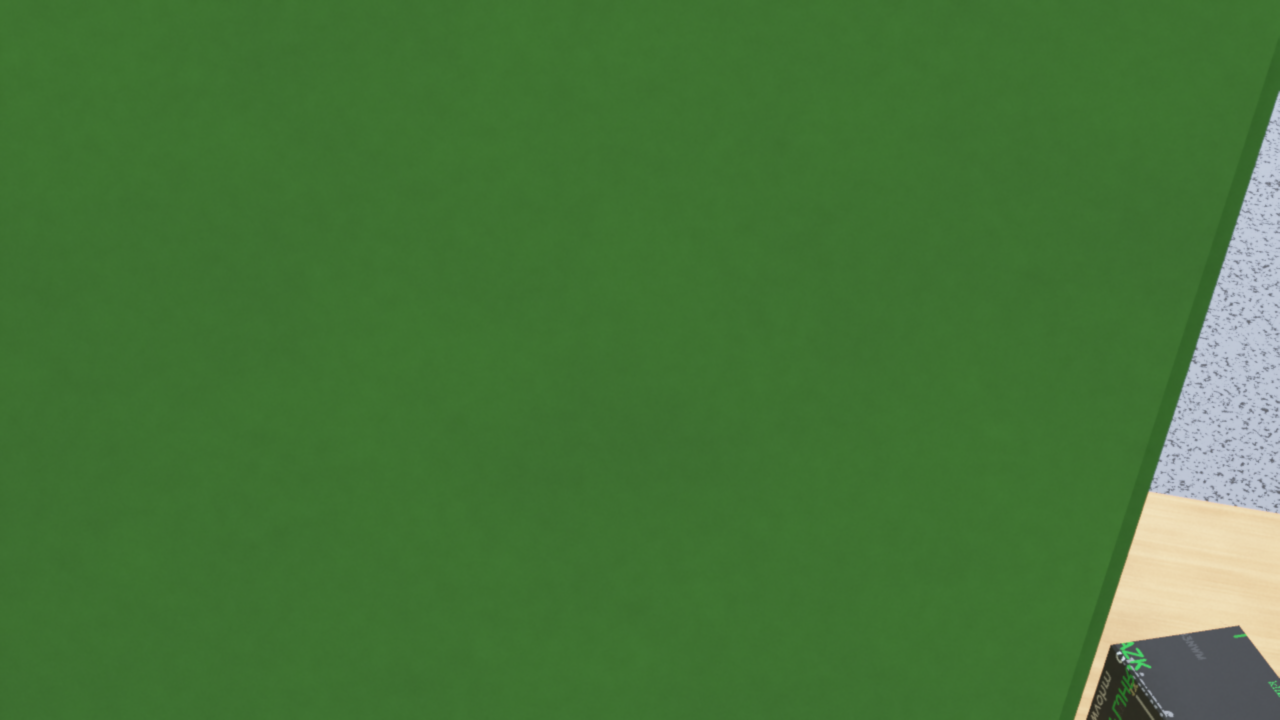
### Where along the depth axis is the spot at [1252, 691], counting from the camera?
A. 59.2 in
B. 34.8 in
B

### How far from the camera would you say the spot at [1228, 691] is?
A. 57.8 in
B. 34.7 in
C. 20.9 in
D. 96.0 in
B

### the camera and the spot at [386, 232] less than 9 in apart?
A. No
B. Yes
A

### Does the spot at [121, 4] appear deeper in the image than the spot at [1153, 534]?
A. No
B. Yes
A

### From where this photo was taken, how far away is the spot at [740, 619]?
A. 8.1 in
B. 3.8 in
C. 1.8 in
D. 17.1 in
D

